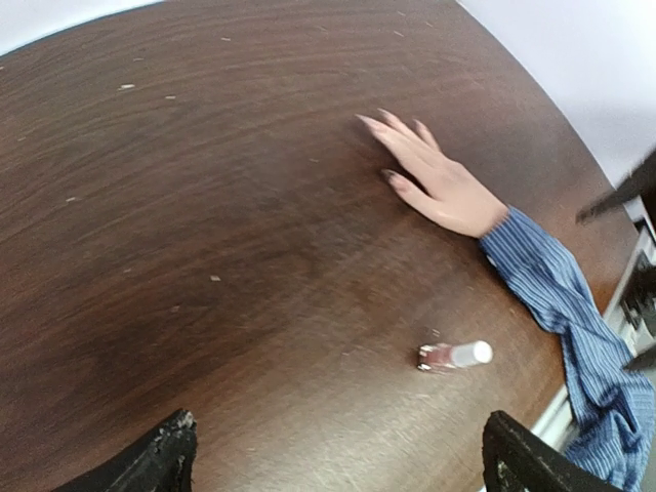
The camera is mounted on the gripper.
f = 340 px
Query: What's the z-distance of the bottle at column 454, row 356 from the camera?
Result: approx. 24.6 cm
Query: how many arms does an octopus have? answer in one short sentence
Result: an octopus has eight arms.
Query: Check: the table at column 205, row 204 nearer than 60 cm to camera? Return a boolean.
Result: true
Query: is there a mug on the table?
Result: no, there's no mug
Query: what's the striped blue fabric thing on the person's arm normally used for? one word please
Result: wearing
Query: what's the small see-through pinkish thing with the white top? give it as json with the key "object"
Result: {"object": "bottle"}
